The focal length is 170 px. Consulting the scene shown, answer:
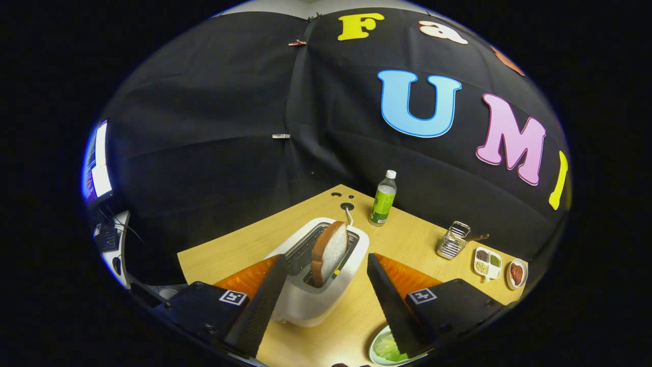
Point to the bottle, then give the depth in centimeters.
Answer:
[383, 199], 49.7 centimeters

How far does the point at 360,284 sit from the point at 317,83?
0.966 m

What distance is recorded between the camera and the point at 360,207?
65.3 cm

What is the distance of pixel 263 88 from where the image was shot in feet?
1.934

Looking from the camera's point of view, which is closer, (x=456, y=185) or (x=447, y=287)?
(x=447, y=287)

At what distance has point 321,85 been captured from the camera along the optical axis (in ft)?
2.251

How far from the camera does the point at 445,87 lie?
1.254ft

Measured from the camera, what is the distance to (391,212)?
62.6cm

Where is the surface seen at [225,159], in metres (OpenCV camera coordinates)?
(-0.452, -0.154, 0.610)

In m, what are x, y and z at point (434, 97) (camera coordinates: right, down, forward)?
(0.382, -0.392, 0.429)

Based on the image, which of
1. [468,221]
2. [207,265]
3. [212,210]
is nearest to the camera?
[207,265]

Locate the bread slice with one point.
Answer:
(330, 252)

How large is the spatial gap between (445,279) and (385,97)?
0.760 metres

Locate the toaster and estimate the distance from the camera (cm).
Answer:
(326, 300), 15.4 cm

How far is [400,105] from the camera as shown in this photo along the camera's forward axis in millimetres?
528

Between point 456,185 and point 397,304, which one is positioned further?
point 456,185

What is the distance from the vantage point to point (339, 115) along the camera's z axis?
708mm

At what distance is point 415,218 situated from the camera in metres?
0.589

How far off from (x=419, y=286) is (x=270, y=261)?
0.118 metres

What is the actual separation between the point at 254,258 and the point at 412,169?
0.650 meters
